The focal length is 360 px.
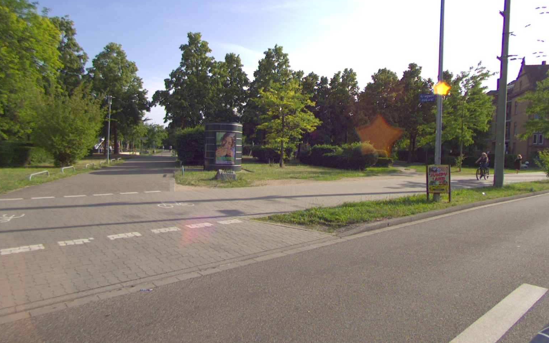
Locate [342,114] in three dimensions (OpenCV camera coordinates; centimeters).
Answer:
(844, -683, 4447)

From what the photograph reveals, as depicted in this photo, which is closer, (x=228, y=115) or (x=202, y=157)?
(x=202, y=157)

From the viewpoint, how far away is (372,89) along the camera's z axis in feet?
152

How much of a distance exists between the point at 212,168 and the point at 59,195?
10.9 meters

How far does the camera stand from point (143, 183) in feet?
40.1

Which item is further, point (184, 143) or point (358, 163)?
point (358, 163)

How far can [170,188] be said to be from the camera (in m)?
11.1

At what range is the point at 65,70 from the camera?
128 feet

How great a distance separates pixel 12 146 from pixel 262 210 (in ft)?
62.0

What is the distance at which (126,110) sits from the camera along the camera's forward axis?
38865mm

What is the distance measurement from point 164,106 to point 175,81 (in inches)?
231

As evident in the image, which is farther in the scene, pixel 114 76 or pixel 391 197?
pixel 114 76

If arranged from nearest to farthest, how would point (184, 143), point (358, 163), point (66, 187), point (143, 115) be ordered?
point (66, 187), point (184, 143), point (358, 163), point (143, 115)

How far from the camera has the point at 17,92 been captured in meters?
22.1

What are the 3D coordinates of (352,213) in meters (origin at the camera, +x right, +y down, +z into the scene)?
(1.84, 0.96, 8.65)

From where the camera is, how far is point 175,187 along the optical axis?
11712 millimetres

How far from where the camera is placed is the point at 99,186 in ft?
36.6

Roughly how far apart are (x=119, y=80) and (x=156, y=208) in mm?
35290

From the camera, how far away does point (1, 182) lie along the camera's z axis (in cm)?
1088

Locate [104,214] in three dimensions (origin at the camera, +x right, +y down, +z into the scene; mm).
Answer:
(-3432, 840, 7161)

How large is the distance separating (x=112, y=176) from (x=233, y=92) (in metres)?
27.1

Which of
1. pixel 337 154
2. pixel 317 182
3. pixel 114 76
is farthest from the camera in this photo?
pixel 114 76

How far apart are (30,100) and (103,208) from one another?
15591mm
